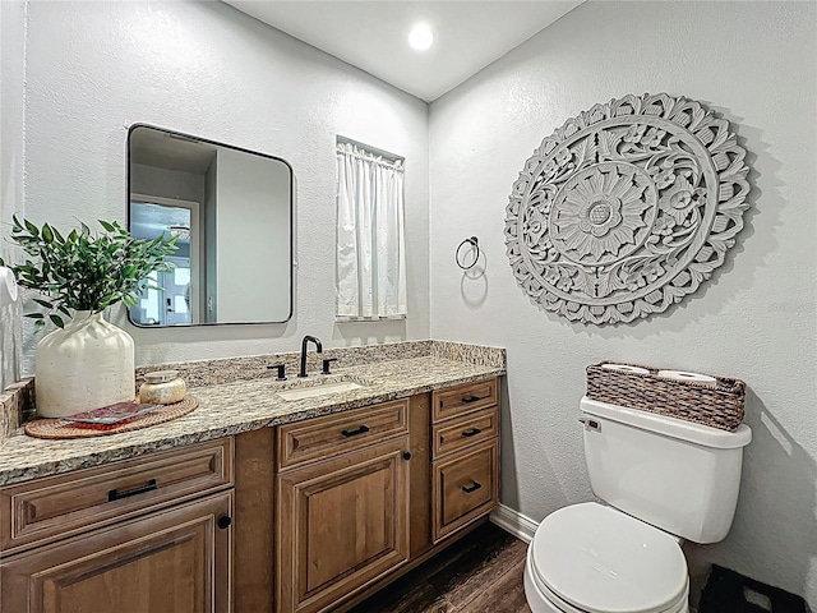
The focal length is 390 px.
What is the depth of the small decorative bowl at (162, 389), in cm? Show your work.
Edges: (138, 389), (187, 389)
Physical size ≈ 17.2 cm
Size in pixels = 187 - 138 = 49 px
Depth = focal length · physical size / size in pixels = 390 · 17.2 / 49 = 136.9 cm
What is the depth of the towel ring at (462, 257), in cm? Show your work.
Edges: (467, 237), (467, 272)
Physical size ≈ 20.2 cm
Size in pixels = 272 - 237 = 35 px
Depth = focal length · physical size / size in pixels = 390 · 20.2 / 35 = 225.1 cm
